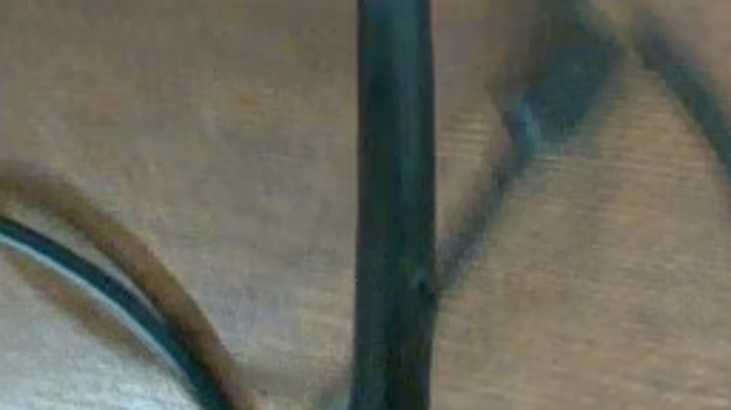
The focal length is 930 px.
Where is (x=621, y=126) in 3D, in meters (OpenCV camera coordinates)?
(0.043, -0.013, 0.156)

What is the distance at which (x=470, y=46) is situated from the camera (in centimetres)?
16.5

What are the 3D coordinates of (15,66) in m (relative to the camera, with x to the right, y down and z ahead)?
(-0.076, -0.029, 0.206)

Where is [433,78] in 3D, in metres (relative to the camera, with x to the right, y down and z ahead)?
(0.012, -0.022, 0.164)

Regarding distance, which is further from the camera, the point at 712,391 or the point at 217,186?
the point at 217,186

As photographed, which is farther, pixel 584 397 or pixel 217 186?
pixel 217 186

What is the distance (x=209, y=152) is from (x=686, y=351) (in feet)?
0.325

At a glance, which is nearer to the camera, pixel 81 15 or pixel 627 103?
pixel 627 103

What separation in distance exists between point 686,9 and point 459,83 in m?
0.039

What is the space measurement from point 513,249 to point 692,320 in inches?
1.30

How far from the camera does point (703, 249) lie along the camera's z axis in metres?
0.152

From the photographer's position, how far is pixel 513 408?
0.550 ft

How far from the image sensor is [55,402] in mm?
211

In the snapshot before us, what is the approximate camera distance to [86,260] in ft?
0.664

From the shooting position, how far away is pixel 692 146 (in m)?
0.152

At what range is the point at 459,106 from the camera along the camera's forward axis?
166mm

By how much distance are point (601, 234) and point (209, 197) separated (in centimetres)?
7.9

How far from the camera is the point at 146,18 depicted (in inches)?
7.53

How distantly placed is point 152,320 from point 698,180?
0.371 feet

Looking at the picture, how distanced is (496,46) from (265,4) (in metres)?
0.046

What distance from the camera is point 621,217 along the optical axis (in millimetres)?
157
